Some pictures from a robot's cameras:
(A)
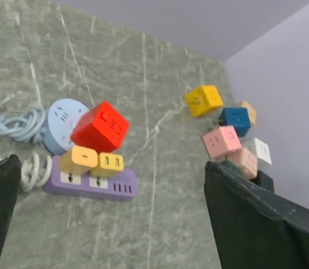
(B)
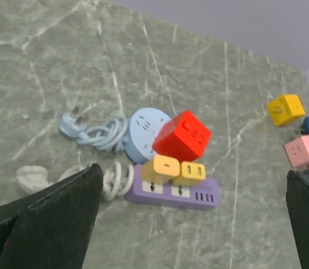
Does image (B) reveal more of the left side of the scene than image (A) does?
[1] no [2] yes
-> 2
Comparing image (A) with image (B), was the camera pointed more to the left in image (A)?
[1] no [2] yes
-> 1
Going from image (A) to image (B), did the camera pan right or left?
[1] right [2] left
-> 2
